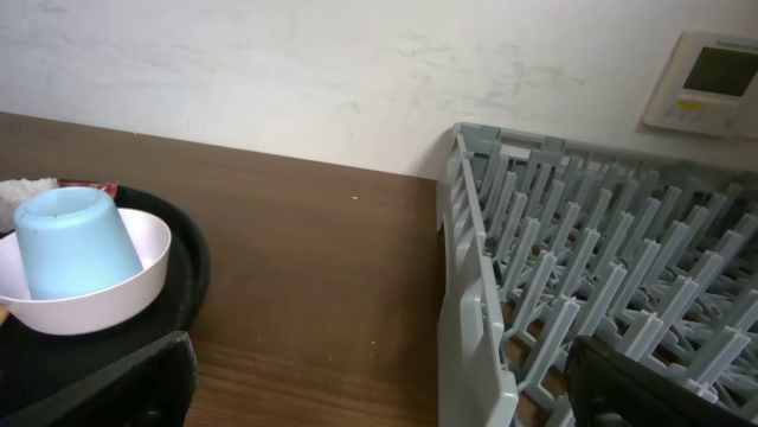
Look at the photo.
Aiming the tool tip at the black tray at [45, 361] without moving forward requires 231 mm to the left and 133 mm down.
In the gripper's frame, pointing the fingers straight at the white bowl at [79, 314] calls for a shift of 207 mm to the left and 104 mm down.
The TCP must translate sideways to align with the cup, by 205 mm to the left.
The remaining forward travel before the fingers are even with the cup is 152 mm.
